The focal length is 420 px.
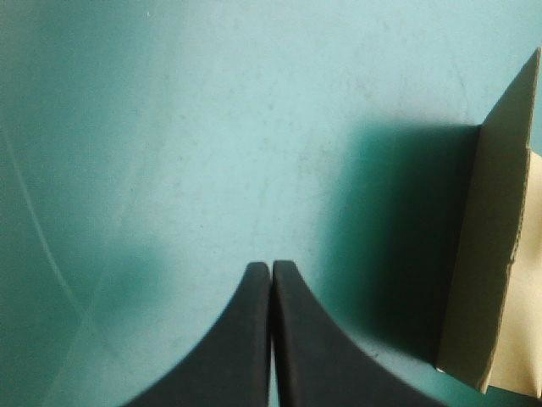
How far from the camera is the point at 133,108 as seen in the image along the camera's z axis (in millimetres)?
224

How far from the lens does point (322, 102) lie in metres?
0.274

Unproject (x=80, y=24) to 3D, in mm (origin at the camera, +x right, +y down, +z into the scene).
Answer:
(-97, -82, 219)

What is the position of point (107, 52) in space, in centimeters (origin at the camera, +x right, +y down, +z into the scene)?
(-8.4, -6.9, 22.3)

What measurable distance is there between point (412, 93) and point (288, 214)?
0.137 metres

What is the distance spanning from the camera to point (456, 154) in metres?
0.318

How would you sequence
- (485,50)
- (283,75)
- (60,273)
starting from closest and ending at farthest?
1. (60,273)
2. (283,75)
3. (485,50)

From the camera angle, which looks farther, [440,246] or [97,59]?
[440,246]

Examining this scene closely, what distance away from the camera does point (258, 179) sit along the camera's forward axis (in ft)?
0.815

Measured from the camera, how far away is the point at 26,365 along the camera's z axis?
19.1cm

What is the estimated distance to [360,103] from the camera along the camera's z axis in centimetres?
28.7

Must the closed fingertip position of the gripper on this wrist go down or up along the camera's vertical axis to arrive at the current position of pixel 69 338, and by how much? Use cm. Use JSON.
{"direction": "down", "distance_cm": 4.2}

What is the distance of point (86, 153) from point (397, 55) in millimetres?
222

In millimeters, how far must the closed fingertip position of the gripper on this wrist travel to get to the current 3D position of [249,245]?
122

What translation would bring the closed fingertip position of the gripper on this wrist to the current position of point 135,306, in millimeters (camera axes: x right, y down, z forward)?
(-68, 31, 92)

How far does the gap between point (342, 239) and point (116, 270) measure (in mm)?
136

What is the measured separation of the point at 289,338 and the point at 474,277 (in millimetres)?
228

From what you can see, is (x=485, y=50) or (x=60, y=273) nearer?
(x=60, y=273)

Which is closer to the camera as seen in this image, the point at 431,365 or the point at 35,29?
the point at 35,29

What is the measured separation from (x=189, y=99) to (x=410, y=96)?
0.539 feet

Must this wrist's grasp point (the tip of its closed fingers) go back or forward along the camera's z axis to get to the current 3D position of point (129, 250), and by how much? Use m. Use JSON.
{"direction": "forward", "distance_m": 0.094}

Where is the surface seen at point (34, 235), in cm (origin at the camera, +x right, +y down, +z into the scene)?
(-10.9, 2.5, 19.8)

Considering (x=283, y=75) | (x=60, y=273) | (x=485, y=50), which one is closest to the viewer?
(x=60, y=273)

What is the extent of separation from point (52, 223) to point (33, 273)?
24 millimetres

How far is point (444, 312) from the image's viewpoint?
0.293m

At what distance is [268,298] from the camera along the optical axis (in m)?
0.096

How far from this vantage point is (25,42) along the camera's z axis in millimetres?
207
